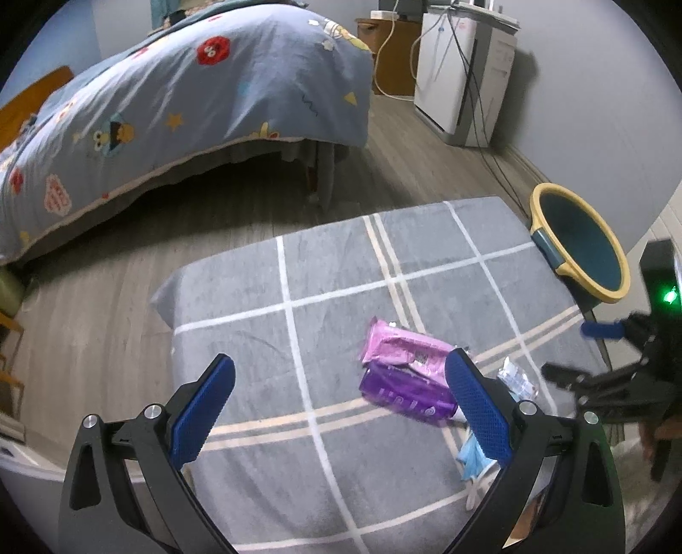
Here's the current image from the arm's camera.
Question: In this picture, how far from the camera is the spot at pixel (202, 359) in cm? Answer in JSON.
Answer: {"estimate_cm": 24.1}

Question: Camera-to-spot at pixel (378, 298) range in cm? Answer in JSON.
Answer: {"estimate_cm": 28.5}

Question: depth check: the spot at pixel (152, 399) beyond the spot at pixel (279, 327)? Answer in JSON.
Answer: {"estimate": true}

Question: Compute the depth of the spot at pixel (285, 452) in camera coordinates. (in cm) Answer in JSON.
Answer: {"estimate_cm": 19.7}

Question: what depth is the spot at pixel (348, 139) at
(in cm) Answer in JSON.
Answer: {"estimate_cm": 55.3}

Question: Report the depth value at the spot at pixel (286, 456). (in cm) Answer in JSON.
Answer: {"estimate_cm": 19.5}

